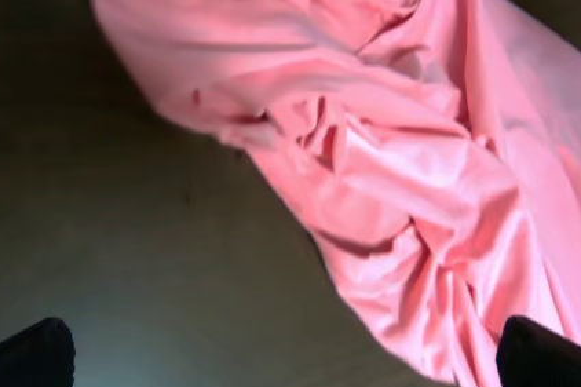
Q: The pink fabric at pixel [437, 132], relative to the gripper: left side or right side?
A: Right
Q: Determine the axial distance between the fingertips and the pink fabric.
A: 194 millimeters
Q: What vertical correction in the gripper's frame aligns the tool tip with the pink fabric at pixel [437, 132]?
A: Down by 23 millimeters
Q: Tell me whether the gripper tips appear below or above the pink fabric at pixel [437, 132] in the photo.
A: Below
